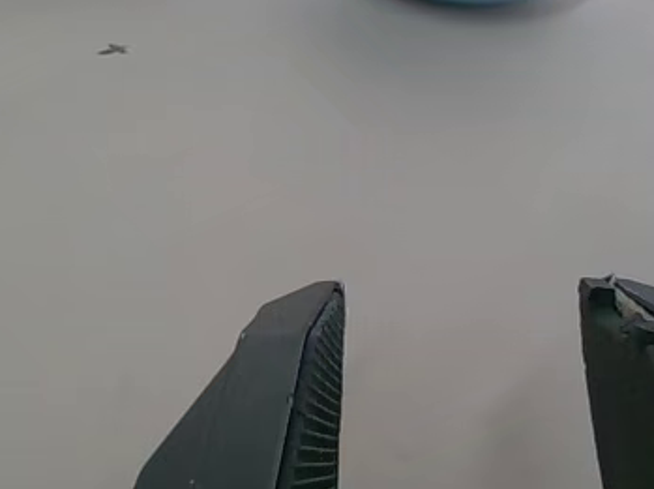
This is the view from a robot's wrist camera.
How far off is the point at x=306, y=98 from whoever took this picture? Measure in metres.
approx. 0.234 m
Work out whether the point at x=328, y=413 or the point at x=353, y=190 is the more distant one.
the point at x=353, y=190
If I drew a straight line from the point at x=328, y=413 to the point at x=96, y=102, how long would it be? Measure in metres.
approx. 0.168 m
how far the point at x=291, y=29 from the point at x=428, y=214
Measure in metres.
approx. 0.109 m
In terms of depth, which comes first from the camera: the point at x=291, y=29 or the point at x=362, y=177?
the point at x=362, y=177
In terms of distance to the camera, which is greater: the point at x=96, y=102 or the point at x=428, y=214?
the point at x=96, y=102
